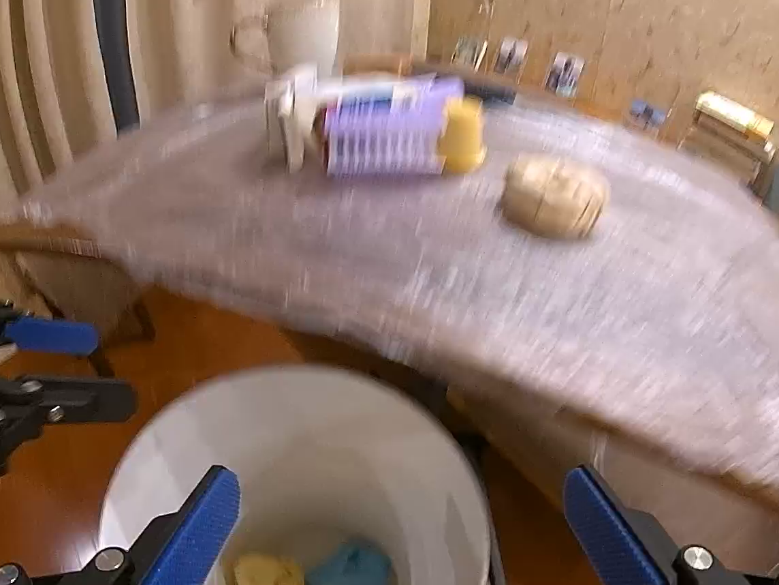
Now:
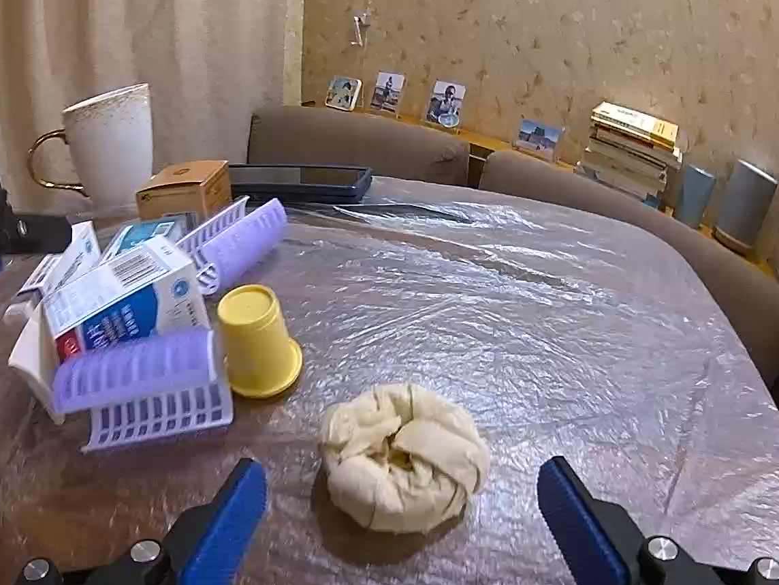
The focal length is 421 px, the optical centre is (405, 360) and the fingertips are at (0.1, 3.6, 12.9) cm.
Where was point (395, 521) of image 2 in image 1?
[552, 212]
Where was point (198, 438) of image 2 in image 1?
[417, 178]
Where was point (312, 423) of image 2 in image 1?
[494, 181]
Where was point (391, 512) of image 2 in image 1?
[551, 204]
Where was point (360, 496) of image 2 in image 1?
[533, 194]
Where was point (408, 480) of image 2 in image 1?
[561, 191]
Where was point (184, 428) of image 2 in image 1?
[409, 169]
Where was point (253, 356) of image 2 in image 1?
[461, 136]
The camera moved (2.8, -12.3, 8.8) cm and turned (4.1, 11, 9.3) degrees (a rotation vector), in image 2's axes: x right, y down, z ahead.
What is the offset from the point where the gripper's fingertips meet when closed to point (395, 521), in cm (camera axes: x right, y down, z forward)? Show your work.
Match in image 1: (552, 212)
Lens distortion: too large to triangulate
Depth by eye ≈ 12.9 cm
Right of the camera ≈ -0.3 cm
Down from the camera ≈ 5.2 cm
From the fingertips = (right, down, depth) − fingertips = (-0.3, 5.2, 12.9) − (0.1, 3.6, 12.9) = (-0.4, 1.6, 0.0) cm
Would the fingertips close on that exact spot? maybe
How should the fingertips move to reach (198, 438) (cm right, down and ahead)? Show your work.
Match in image 1: (417, 178)
Lens distortion: too large to triangulate
Depth by eye ≈ 15.8 cm
Right of the camera ≈ -8.6 cm
Down from the camera ≈ 3.3 cm
From the fingertips = (right, down, depth) − fingertips = (-8.6, 3.3, 15.8) − (0.1, 3.6, 12.9) = (-8.7, -0.3, 2.9) cm
Would the fingertips close on that exact spot? no
